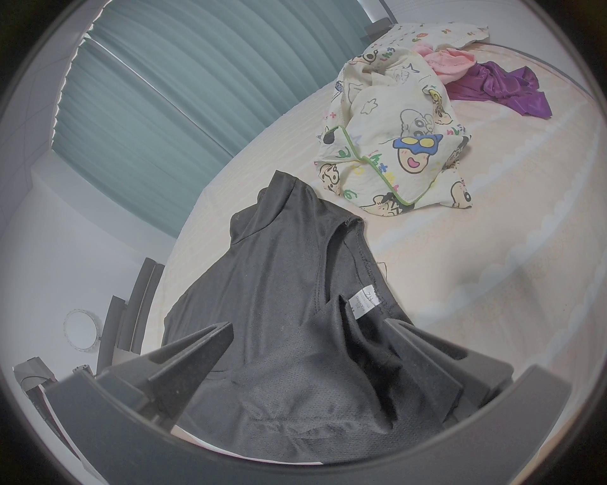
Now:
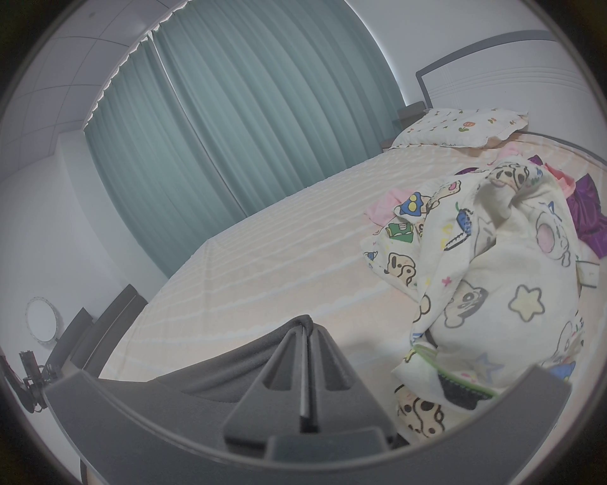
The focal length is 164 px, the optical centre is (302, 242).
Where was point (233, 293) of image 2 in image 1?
[236, 199]
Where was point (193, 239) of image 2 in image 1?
[191, 196]
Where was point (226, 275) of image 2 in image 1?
[229, 194]
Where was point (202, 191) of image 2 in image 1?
[186, 148]
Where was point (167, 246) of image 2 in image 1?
[169, 212]
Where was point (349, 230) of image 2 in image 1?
[312, 130]
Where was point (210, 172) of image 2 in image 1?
[188, 127]
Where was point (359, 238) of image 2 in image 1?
[317, 132]
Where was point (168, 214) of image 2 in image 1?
[160, 182]
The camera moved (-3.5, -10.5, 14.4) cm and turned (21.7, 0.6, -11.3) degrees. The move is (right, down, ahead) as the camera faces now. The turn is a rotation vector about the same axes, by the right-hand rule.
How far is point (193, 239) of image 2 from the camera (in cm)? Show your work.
Match in image 1: (191, 196)
Lens distortion: too large to triangulate
Depth ≈ 166.1 cm
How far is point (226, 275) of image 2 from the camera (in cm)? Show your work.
Match in image 1: (229, 194)
Lens distortion: too large to triangulate
Depth ≈ 45.7 cm
